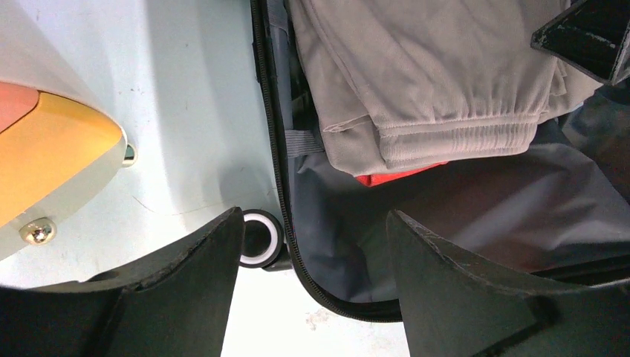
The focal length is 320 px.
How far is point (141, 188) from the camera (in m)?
0.328
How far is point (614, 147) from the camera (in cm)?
34.1
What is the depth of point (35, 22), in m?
0.325
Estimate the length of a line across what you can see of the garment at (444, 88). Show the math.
Real span ≈ 26.3 cm
Endpoints: (310, 88), (596, 88)
Span in the image = 596 − 310 = 286 px
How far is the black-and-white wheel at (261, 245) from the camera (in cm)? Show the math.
Real span ≈ 5.0 cm
Endpoints: (260, 267), (265, 211)
Span in the image = √((265 − 260)² + (267 − 211)²) = 56 px
Distance = focal length × real span / span in the image = 320 × 5.0 / 56 = 28.6 cm
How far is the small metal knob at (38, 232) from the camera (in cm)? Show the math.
Real span ≈ 2.0 cm
Endpoints: (33, 221), (44, 243)
Span in the image = √((44 − 33)² + (243 − 221)²) = 25 px
Distance = focal length × real span / span in the image = 320 × 2.0 / 25 = 25.6 cm
